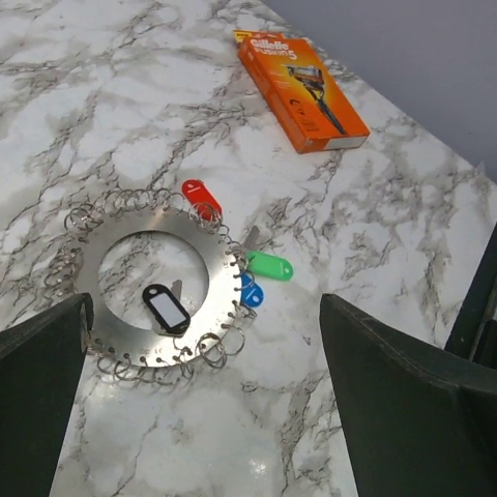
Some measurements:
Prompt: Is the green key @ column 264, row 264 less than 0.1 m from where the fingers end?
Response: nope

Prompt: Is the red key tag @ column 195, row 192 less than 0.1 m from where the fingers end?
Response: nope

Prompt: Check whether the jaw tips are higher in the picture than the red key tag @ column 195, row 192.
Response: nope

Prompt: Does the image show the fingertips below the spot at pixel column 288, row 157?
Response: yep

